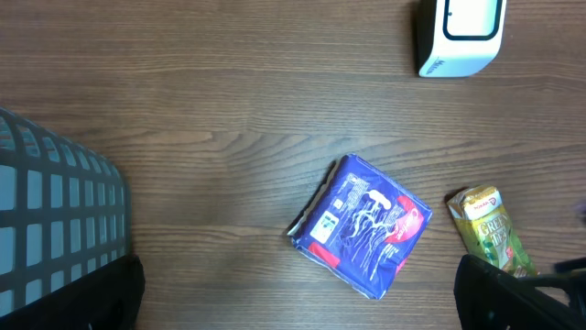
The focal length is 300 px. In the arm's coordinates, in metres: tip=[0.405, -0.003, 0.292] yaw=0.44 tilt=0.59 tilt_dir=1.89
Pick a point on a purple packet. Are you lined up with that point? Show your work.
Purple packet: at (357, 230)
Spot straight below the gripper: (275, 222)
Offset right in the picture: about 0.092 m
Offset up in the picture: about -0.007 m
Picture right, in the arm's axes = (cos(yaw), sin(yaw)) = (cos(0.44), sin(0.44)) = (0.905, 0.426)
Picture up, in the arm's axes = (-sin(yaw), cos(yaw)) = (-0.426, 0.905)
Move = offset right * picture right + offset up * picture up = 0.092 * (0.905, 0.426) + (-0.007) * (-0.426, 0.905) = (0.086, 0.033) m
New position = tip + move = (0.405, -0.003) + (0.086, 0.033) = (0.491, 0.030) m
Length of the move = sqrt(0.086^2 + 0.033^2) = 0.092 m
Lined up (within 0.02 m)? 0.092 >= 0.02, so no
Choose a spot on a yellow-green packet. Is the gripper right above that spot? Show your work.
Yellow-green packet: at (477, 209)
Spot straight below the gripper: (275, 222)
Offset right in the picture: about 0.250 m
Offset up in the picture: about 0.017 m
Picture right, in the arm's axes = (cos(yaw), sin(yaw)) = (cos(0.44), sin(0.44)) = (0.905, 0.426)
Picture up, in the arm's axes = (-sin(yaw), cos(yaw)) = (-0.426, 0.905)
Move = offset right * picture right + offset up * picture up = 0.250 * (0.905, 0.426) + 0.017 * (-0.426, 0.905) = (0.219, 0.122) m
New position = tip + move = (0.405, -0.003) + (0.219, 0.122) = (0.624, 0.119) m
Length of the move = sqrt(0.219^2 + 0.122^2) = 0.251 m
Lined up (within 0.02 m)? 0.251 >= 0.02, so no
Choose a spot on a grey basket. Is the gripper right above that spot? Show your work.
Grey basket: at (64, 188)
Spot straight below the gripper: (275, 222)
Offset right in the picture: about -0.169 m
Offset up in the picture: about 0.033 m
Picture right, in the arm's axes = (cos(yaw), sin(yaw)) = (cos(0.44), sin(0.44)) = (0.905, 0.426)
Picture up, in the arm's axes = (-sin(yaw), cos(yaw)) = (-0.426, 0.905)
Move = offset right * picture right + offset up * picture up = -0.169 * (0.905, 0.426) + 0.033 * (-0.426, 0.905) = (-0.167, -0.042) m
New position = tip + move = (0.405, -0.003) + (-0.167, -0.042) = (0.238, -0.045) m
Length of the move = sqrt((-0.167)^2 + (-0.042)^2) = 0.172 m
Lined up (within 0.02 m)? 0.172 >= 0.02, so no
